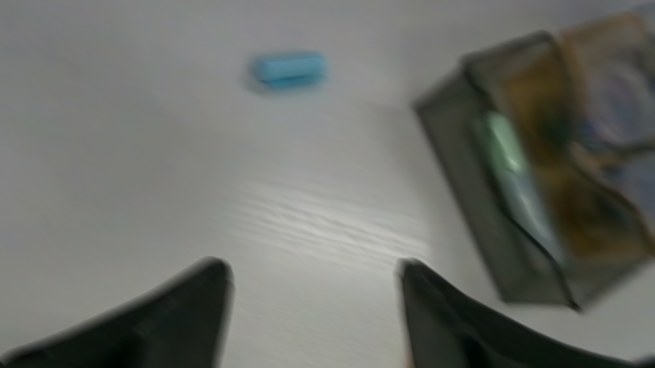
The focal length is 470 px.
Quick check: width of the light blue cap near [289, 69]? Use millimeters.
Somewhere near 19 mm.

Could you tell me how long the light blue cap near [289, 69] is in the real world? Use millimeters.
About 45 mm, I think.

